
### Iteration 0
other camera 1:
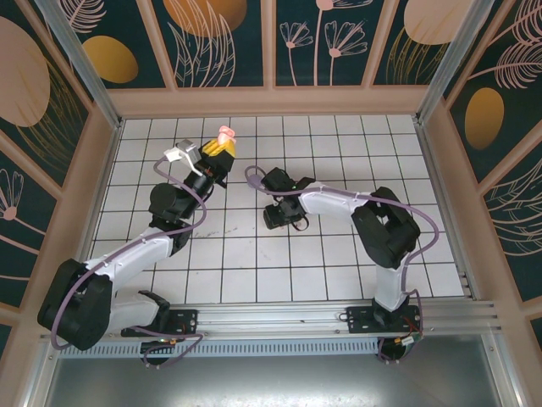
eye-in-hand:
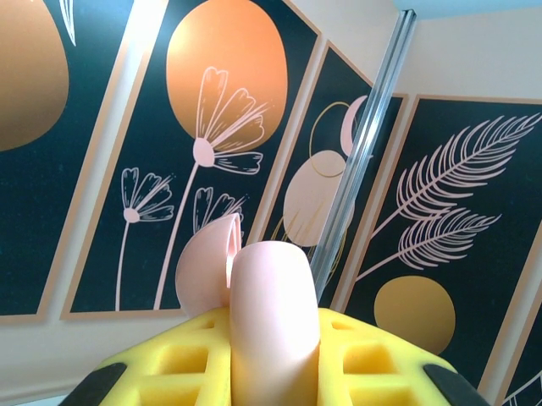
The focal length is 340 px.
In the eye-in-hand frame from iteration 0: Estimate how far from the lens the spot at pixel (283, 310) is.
69 millimeters.

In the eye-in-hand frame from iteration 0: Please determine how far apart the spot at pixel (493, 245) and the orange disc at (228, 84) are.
598 millimeters.


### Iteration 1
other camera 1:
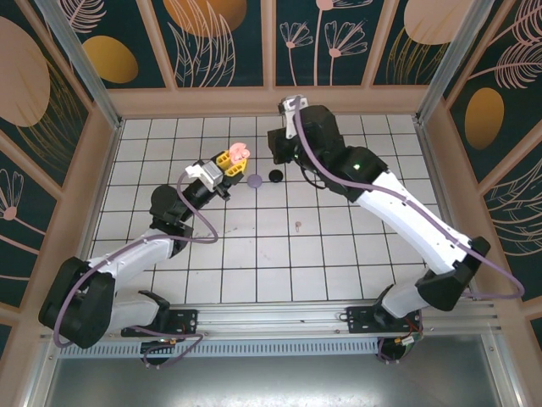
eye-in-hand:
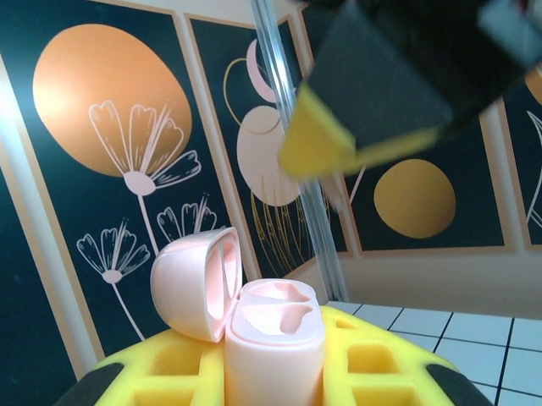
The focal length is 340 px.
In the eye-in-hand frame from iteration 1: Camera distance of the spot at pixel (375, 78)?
116 millimeters.


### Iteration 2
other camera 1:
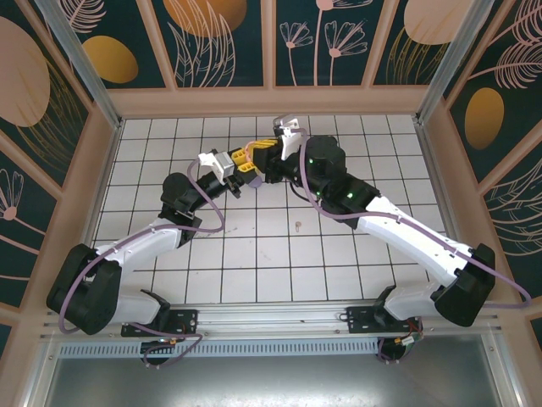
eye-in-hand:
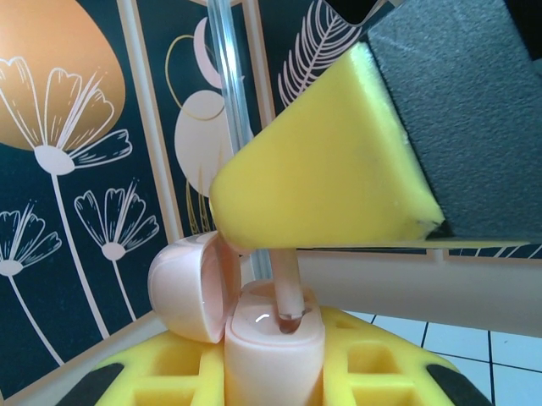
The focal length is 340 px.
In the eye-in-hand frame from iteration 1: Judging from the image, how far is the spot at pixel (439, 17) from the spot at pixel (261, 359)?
118 millimeters.

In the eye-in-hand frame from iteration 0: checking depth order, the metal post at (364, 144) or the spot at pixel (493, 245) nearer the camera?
The spot at pixel (493, 245).

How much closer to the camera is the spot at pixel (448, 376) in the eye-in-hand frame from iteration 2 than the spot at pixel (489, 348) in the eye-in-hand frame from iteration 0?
574 millimeters.

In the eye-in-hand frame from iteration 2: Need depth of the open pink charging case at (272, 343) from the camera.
64 millimeters.

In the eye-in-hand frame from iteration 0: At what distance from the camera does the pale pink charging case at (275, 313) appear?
69 millimeters.

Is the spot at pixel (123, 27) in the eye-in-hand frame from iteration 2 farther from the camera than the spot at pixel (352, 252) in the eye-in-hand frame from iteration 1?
No.

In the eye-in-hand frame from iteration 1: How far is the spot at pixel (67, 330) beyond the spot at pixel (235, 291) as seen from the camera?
389 millimeters.

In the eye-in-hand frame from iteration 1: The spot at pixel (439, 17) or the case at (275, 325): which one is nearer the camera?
The case at (275, 325).

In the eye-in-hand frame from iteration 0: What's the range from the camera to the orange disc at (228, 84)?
582 millimeters.

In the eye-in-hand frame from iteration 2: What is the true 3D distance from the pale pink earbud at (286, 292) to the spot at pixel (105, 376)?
38 millimeters.

